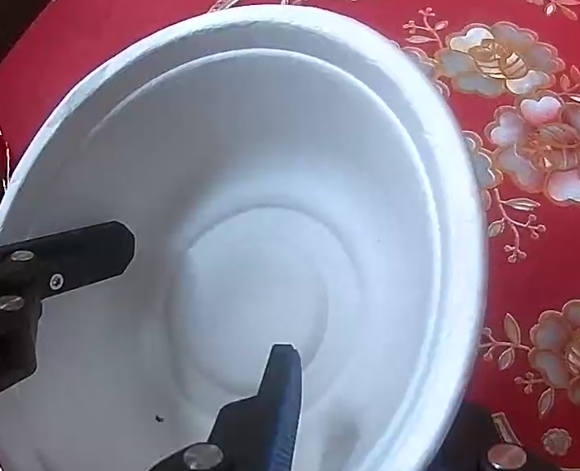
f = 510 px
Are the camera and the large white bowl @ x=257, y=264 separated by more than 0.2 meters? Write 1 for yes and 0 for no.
0
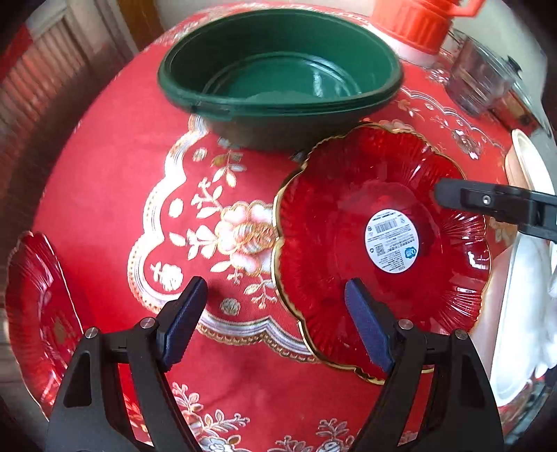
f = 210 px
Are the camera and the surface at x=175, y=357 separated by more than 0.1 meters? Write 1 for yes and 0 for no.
0
